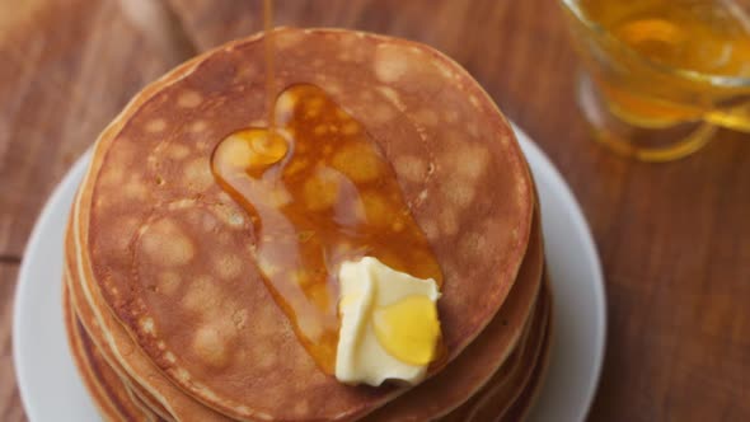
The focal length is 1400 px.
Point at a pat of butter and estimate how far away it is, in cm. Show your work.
Location: (384, 324)
Opposite edges: (379, 261), (388, 378)
Size in the image = √((388 − 379)² + (378 − 261)²) = 117 px
Real size ≈ 3.5 cm
Distance = focal length × real size / size in the image = 1400 × 3.5 / 117 = 41.9 cm
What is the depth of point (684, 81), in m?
0.520
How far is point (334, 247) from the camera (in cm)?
44.1
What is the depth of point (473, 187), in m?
0.456
